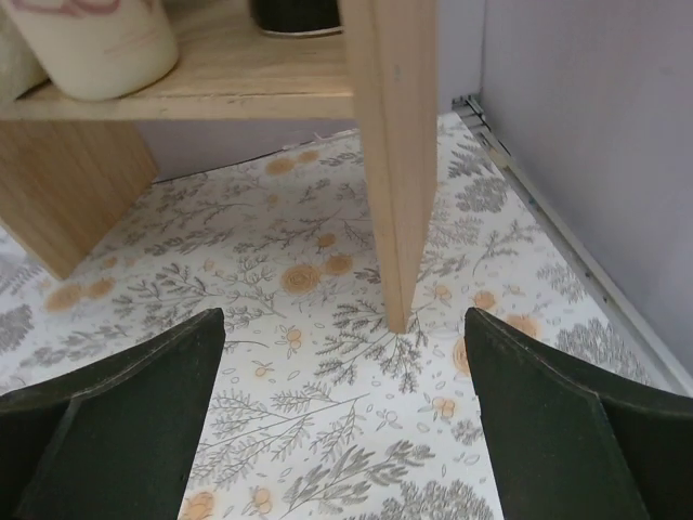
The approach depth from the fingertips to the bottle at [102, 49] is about 0.15m.
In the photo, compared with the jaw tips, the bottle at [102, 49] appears higher.
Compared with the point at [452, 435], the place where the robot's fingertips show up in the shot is higher.
